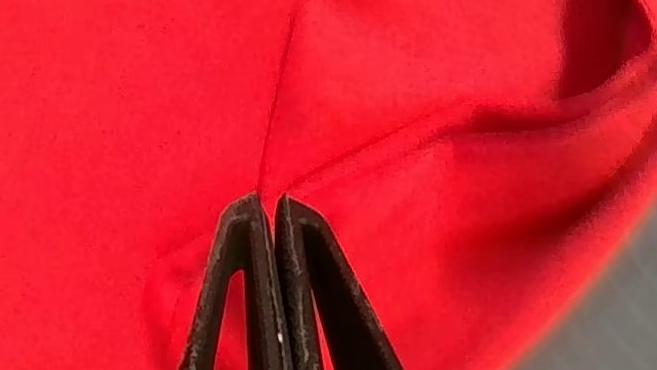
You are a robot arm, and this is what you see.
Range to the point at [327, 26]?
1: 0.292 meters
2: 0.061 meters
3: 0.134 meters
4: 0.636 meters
3: 0.134 meters
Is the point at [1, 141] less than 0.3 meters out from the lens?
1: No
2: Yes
2: Yes
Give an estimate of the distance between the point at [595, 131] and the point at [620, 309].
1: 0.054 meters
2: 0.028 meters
1: 0.054 meters
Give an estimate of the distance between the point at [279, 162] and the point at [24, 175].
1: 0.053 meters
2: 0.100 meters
1: 0.053 meters
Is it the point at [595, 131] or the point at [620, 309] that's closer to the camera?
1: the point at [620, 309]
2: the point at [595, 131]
2: the point at [595, 131]
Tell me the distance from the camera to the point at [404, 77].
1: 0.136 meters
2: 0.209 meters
1: 0.136 meters
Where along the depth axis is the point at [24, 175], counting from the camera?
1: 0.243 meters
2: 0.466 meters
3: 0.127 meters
3: 0.127 meters
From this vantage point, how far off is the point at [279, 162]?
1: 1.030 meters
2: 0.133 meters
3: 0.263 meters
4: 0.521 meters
2: 0.133 meters
